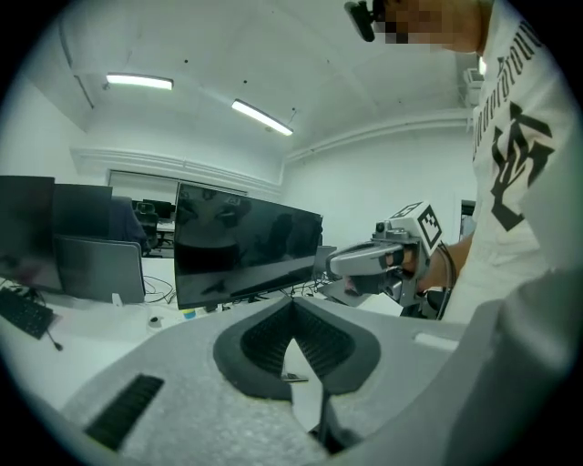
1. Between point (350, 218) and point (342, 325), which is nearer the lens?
Point (342, 325).
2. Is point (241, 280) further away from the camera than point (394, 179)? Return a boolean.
False
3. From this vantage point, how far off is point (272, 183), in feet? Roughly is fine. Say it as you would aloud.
Twelve feet.
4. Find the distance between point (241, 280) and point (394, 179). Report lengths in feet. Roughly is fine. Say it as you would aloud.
Eight feet.
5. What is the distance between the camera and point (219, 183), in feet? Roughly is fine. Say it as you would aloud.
Ten feet.
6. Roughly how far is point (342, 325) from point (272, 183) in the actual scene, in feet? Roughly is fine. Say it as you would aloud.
Twelve feet.
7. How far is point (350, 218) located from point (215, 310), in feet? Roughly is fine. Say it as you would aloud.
Eight feet.
